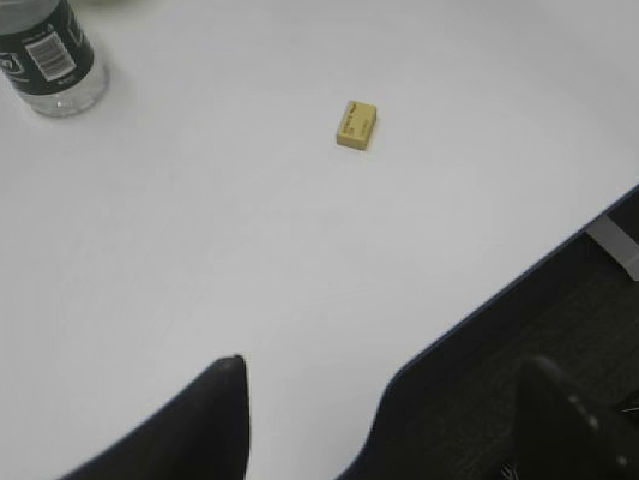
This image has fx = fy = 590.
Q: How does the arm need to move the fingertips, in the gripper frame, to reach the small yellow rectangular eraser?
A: 0.01 m to the left / 0.01 m up / 0.31 m forward.
